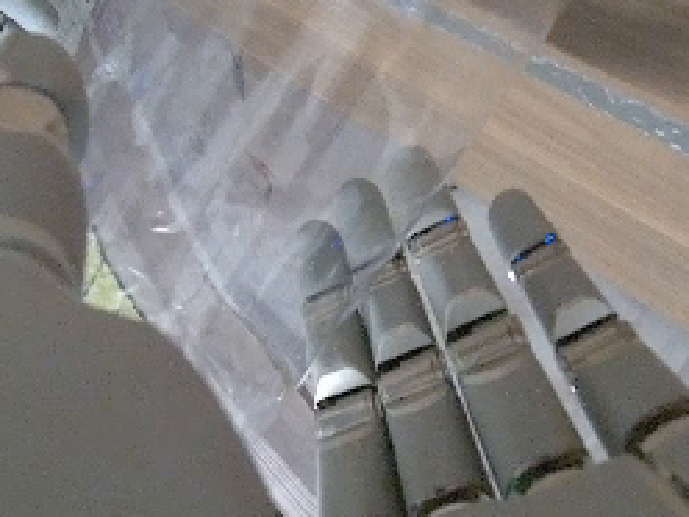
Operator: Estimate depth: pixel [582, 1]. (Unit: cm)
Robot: Approx. 18.2 cm.
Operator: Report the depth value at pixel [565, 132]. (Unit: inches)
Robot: Approx. 10.5 in.
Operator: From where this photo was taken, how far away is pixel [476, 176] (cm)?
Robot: Approx. 44.4 cm.
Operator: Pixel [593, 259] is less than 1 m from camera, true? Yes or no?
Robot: Yes.
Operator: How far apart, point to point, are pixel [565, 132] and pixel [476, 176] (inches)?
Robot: Approx. 7.0 in.
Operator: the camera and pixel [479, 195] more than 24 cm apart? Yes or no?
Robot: Yes.
